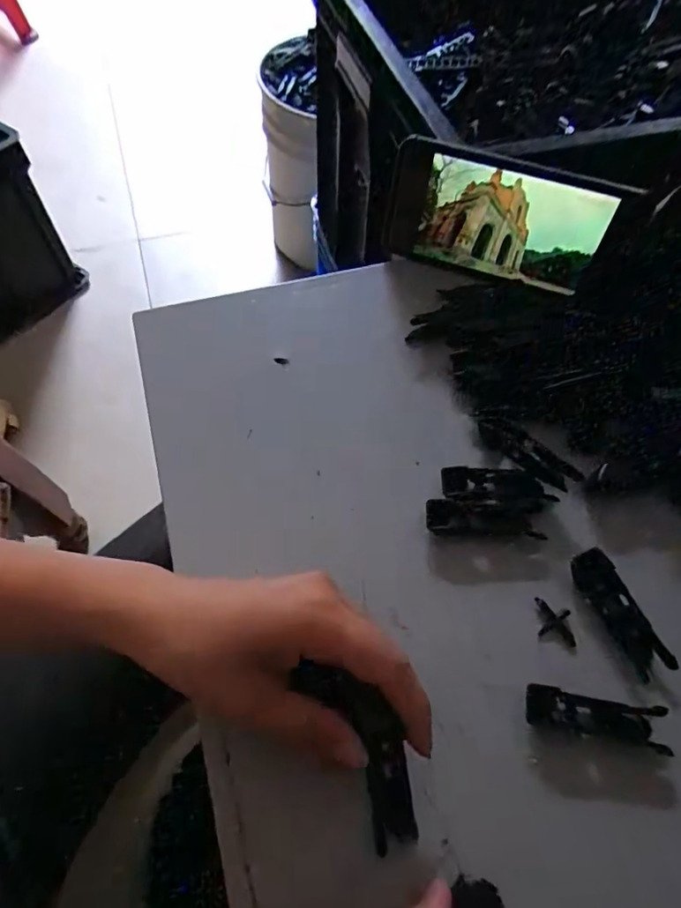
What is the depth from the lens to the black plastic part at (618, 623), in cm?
27.3
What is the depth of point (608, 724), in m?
0.243
